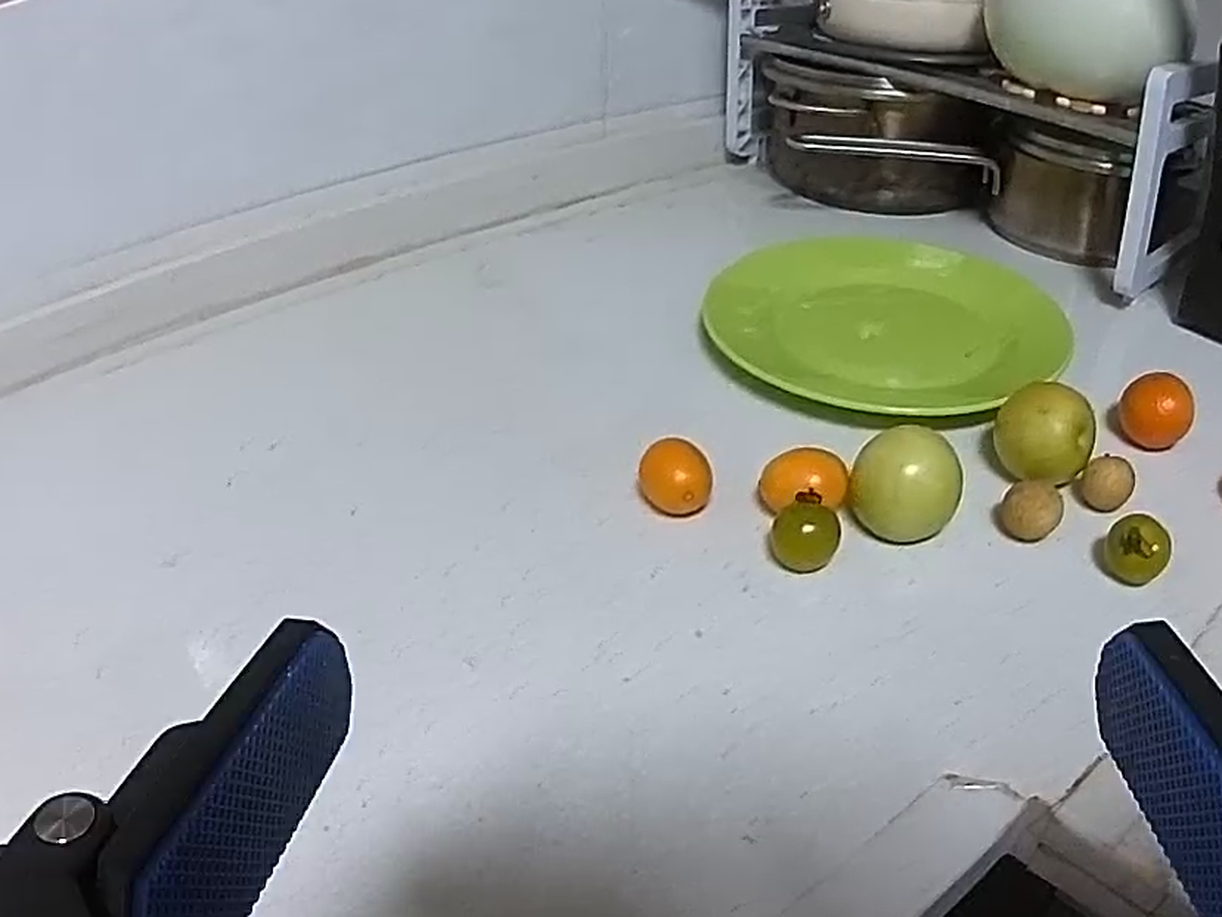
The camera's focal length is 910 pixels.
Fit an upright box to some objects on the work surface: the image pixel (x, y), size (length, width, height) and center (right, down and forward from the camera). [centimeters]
green round fruit: [805, 535]; [2.4, 1.8, 2.4]; [7.8, 3.6, 36.5] cm

